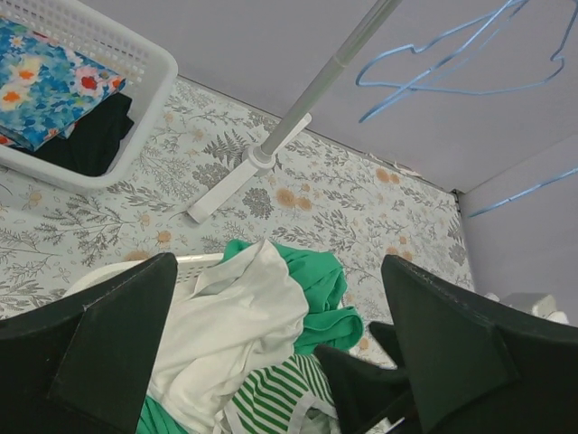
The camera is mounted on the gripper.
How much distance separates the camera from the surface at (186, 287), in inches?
About 18.5 inches.
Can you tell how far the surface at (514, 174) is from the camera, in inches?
That's 34.1 inches.
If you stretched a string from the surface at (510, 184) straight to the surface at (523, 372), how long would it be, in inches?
37.9 inches
